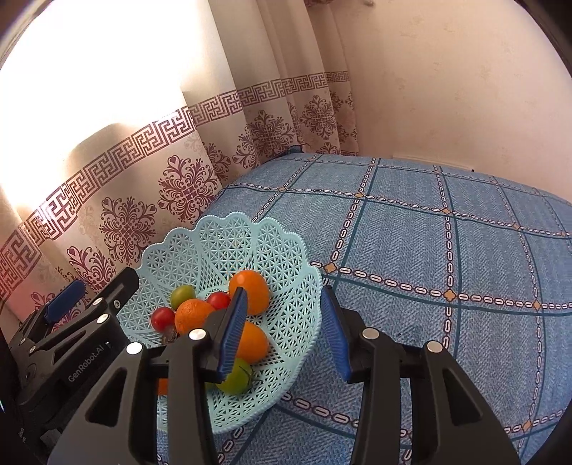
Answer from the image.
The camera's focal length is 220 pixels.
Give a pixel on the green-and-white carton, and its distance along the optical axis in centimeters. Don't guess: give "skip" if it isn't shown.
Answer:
skip
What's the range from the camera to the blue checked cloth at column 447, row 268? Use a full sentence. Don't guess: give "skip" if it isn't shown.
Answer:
The camera's distance to the blue checked cloth at column 447, row 268 comes out to 18.0 centimetres.
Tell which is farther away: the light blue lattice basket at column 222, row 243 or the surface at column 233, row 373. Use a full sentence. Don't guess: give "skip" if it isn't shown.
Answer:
Seen from the camera, of the light blue lattice basket at column 222, row 243 and the surface at column 233, row 373 the further one is the light blue lattice basket at column 222, row 243.
